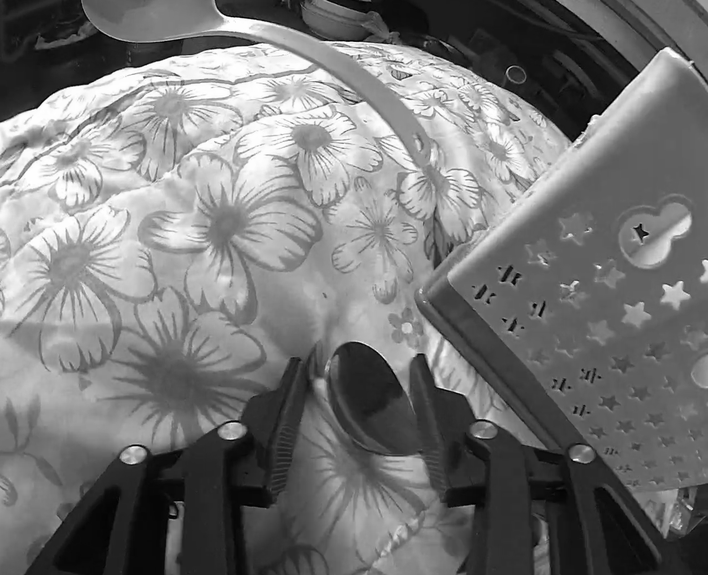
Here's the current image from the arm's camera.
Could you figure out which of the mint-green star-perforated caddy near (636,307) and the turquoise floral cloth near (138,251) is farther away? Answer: Checking the mint-green star-perforated caddy near (636,307) against the turquoise floral cloth near (138,251), the farther from the camera turns out to be the turquoise floral cloth.
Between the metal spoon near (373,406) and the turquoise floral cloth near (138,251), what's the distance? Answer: A straight line from the metal spoon near (373,406) to the turquoise floral cloth near (138,251) would be 10.2 cm long.
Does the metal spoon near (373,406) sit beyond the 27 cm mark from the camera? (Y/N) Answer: N
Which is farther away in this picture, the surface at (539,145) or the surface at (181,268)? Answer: For the surface at (539,145) versus the surface at (181,268), the deeper object is the surface at (539,145).
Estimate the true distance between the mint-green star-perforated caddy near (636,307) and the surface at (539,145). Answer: A string stretched from the mint-green star-perforated caddy near (636,307) to the surface at (539,145) would measure 25.1 cm.
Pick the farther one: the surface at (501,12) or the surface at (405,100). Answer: Comparing the surface at (501,12) with the surface at (405,100), the object at greater depth is the surface at (501,12).
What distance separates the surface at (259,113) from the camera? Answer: The surface at (259,113) is at a depth of 15.2 cm.
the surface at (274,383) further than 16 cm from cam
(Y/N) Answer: N
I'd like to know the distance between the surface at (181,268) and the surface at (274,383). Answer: distance from the surface at (181,268) to the surface at (274,383) is roughly 5.3 cm
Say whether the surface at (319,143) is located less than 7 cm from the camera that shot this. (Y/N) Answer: N
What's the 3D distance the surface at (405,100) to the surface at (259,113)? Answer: Measured in 3D, the distance from the surface at (405,100) to the surface at (259,113) is 12.2 cm.
